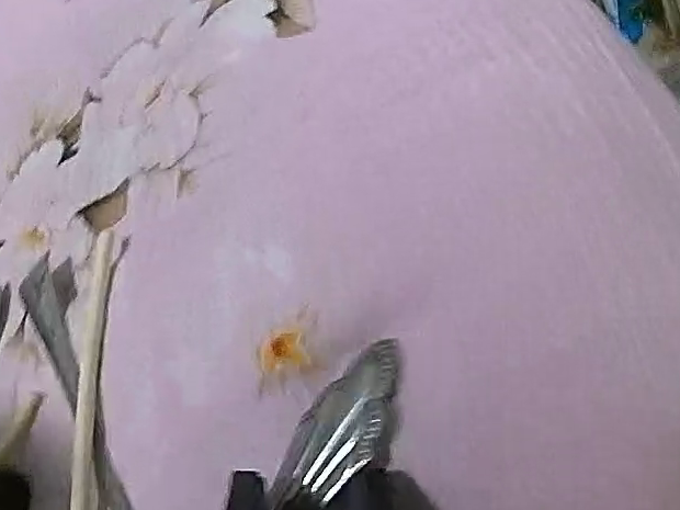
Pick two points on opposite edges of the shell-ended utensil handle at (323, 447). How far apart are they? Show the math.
Actual size: about 1.4 cm
Edges: (298, 423), (353, 477)
Apparent size = sqrt((353 - 298)^2 + (477 - 423)^2) = 77 px
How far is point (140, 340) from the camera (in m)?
0.156
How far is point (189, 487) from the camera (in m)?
0.129
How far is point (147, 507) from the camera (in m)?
0.133
